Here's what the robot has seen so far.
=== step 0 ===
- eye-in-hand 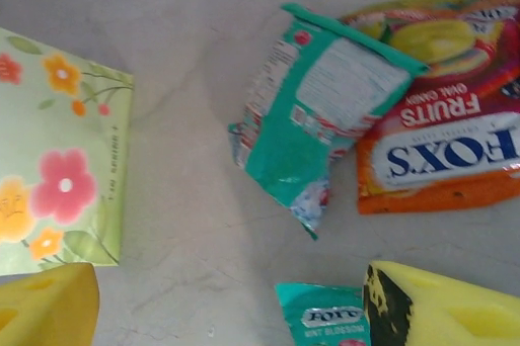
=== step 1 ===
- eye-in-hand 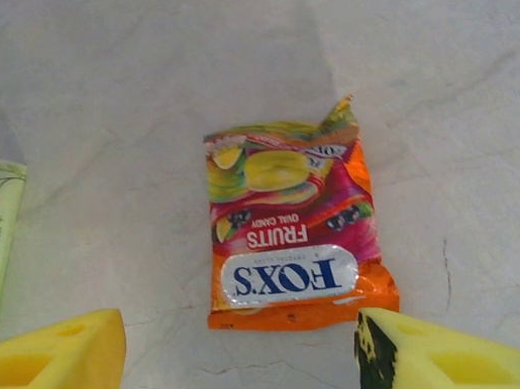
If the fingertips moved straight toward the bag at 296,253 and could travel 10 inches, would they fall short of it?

no

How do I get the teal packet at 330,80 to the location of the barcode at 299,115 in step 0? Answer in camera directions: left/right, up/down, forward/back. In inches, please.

0.7 inches to the left, 0.9 inches down, 0.6 inches forward

